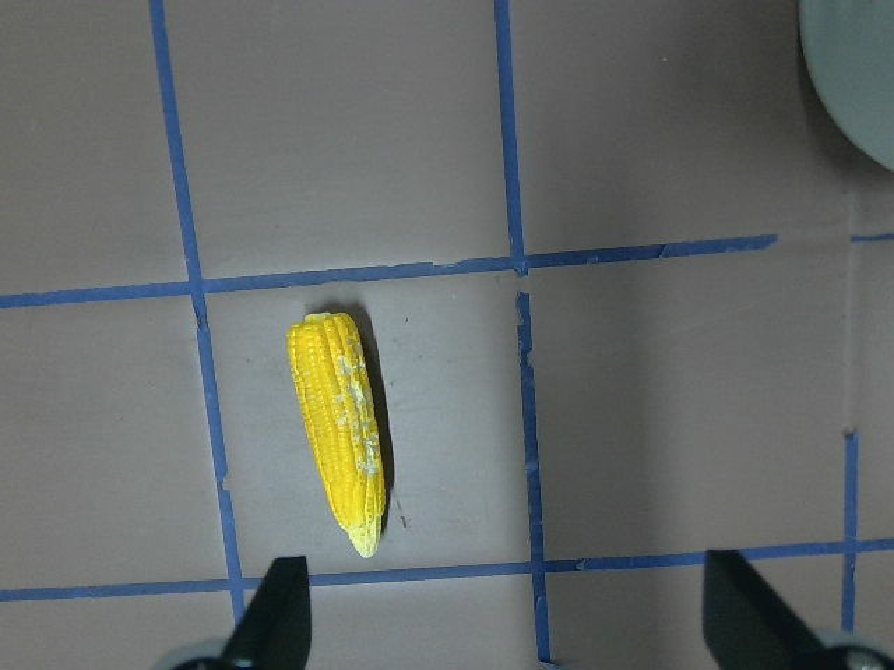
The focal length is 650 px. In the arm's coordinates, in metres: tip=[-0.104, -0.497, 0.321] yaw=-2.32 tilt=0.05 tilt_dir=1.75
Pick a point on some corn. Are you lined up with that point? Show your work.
Corn: at (330, 377)
Spot straight below the gripper: (481, 350)
Gap right in the image ≈ -0.102 m
Gap up in the image ≈ -0.010 m
Image right, in the arm's axes = (cos(yaw), sin(yaw)) = (cos(-2.32), sin(-2.32)) = (-0.681, -0.732)
Image up, in the arm's axes = (-sin(yaw), cos(yaw)) = (0.732, -0.681)
Move = gap right × image right + gap up × image up = -0.102 × (-0.681, -0.732) + (-0.010) × (0.732, -0.681) = (0.062, 0.081) m
Goal = tip + move = (-0.104, -0.497) + (0.062, 0.081) = (-0.042, -0.416) m
Distance to move = √(0.062² + 0.081²) = 0.102 m
Lined up (within 0.02 m)? 0.102 ≥ 0.02, so no
